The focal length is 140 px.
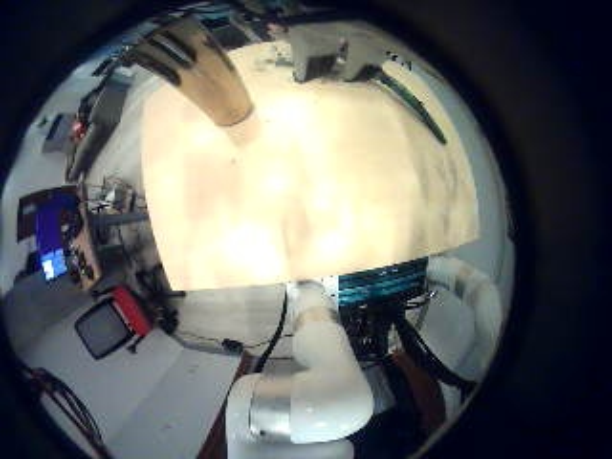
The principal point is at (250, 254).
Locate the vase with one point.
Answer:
(207, 77)

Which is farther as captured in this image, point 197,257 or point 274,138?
point 197,257

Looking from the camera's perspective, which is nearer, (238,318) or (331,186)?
(331,186)

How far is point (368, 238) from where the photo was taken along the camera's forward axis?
0.257 metres

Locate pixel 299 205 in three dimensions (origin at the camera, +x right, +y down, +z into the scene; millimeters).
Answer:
(96, -101, 279)

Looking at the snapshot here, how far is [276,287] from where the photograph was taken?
1.096 m

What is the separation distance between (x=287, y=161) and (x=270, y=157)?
1.47 inches

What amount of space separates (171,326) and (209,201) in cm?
183.0

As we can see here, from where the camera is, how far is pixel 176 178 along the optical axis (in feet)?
1.073

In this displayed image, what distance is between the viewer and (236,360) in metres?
1.375

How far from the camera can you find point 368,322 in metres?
0.368

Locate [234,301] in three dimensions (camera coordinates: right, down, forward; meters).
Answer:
(-0.162, 0.416, 1.227)

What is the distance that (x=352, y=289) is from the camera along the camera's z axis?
33.8 cm

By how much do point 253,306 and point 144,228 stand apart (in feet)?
4.567

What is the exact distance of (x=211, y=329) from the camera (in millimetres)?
1410

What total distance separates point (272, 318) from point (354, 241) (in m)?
1.093

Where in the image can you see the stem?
(406, 100)

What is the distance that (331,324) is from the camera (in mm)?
193

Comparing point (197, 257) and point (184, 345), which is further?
point (184, 345)
